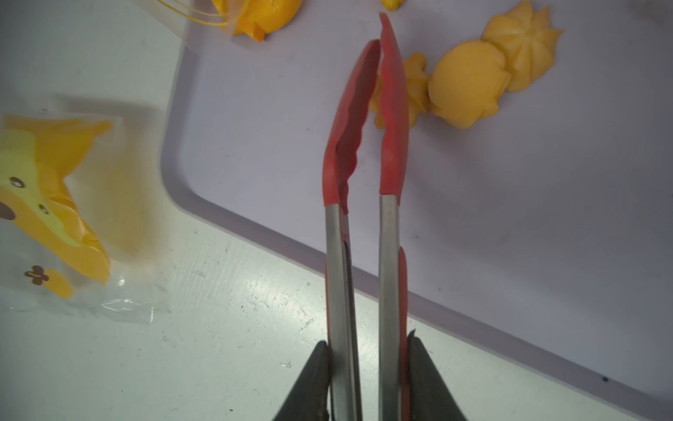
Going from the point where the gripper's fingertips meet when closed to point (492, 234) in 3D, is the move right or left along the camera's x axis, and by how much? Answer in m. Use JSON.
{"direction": "right", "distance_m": 0.088}

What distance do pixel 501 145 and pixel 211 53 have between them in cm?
21.3

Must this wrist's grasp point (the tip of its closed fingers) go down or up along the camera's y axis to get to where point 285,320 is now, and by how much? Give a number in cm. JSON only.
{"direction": "down", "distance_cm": 2.3}

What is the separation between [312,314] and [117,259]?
0.175m

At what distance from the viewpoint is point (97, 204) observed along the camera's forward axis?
0.202 m

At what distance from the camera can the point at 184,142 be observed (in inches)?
7.24

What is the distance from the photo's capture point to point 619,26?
0.133m

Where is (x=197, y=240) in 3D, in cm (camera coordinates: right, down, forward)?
(-12.0, 1.7, 18.8)

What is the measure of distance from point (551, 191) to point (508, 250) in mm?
42

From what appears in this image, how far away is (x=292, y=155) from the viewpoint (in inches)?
6.73

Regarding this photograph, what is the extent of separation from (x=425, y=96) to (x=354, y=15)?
0.073m

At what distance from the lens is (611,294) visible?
0.467 feet

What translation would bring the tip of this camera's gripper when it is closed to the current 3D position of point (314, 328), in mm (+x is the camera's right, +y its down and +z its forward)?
(-30, 27, 83)

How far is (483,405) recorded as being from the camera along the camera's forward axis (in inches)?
6.30

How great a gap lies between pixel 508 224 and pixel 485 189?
25mm

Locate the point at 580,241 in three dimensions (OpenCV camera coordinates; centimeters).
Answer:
(14.2, 1.3, 14.3)

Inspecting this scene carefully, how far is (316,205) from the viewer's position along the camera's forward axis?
0.559 feet

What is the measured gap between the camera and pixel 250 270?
7.20 inches

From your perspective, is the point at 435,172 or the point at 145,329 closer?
the point at 435,172

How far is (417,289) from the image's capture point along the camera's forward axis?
0.531 ft

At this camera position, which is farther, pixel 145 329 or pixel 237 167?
pixel 145 329

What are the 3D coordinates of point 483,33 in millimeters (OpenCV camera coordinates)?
(78, -99, 136)

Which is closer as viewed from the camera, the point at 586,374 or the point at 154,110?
the point at 586,374

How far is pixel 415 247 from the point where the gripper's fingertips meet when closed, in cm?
8.4
